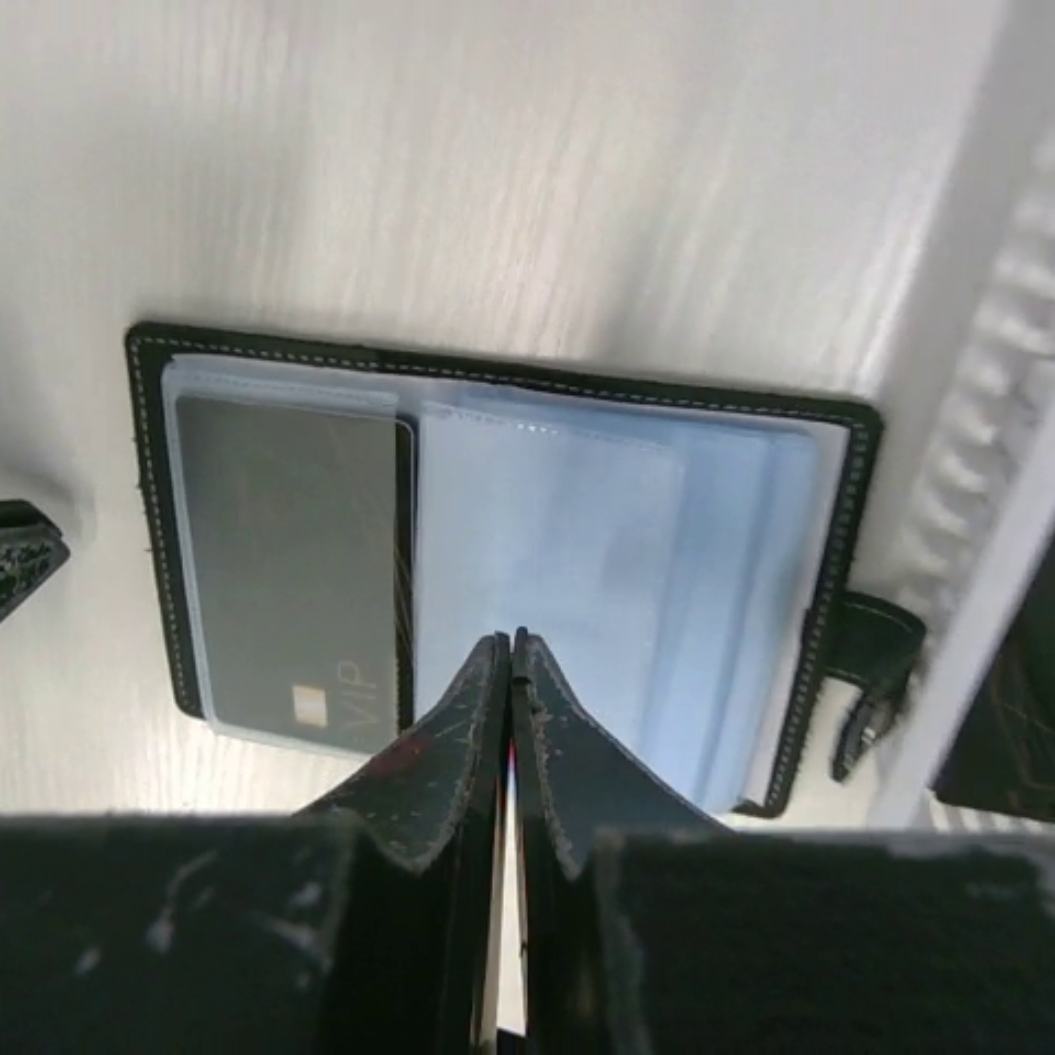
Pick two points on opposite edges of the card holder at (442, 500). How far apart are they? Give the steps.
Actual size ≈ 15.4 cm
Edges: (152, 532), (838, 611)
Size in the image = √((838 − 152)² + (611 − 532)²) = 691 px
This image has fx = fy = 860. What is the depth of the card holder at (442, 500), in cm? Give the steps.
Distance = focal length × actual size / size in the image = 860 × 15.4 / 691 = 19.2 cm
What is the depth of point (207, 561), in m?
0.198
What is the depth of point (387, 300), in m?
0.173
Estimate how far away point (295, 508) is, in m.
0.187
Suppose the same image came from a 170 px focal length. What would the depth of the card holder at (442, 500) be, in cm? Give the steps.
Distance = focal length × actual size / size in the image = 170 × 15.4 / 691 = 3.8 cm
